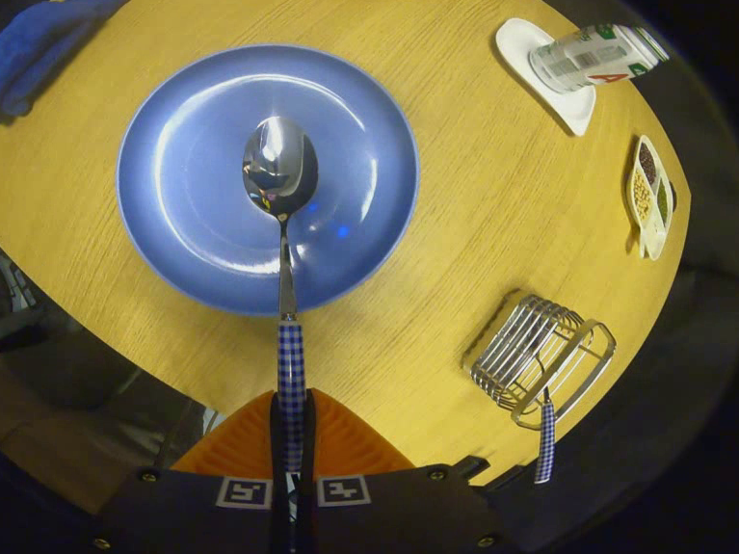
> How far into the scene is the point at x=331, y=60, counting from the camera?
0.172m.
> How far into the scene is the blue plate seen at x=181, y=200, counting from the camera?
0.188m.
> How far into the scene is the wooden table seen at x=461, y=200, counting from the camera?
0.244m.
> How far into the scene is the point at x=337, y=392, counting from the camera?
0.262m.
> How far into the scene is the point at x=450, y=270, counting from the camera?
0.256m.
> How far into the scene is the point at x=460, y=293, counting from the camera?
0.263m.
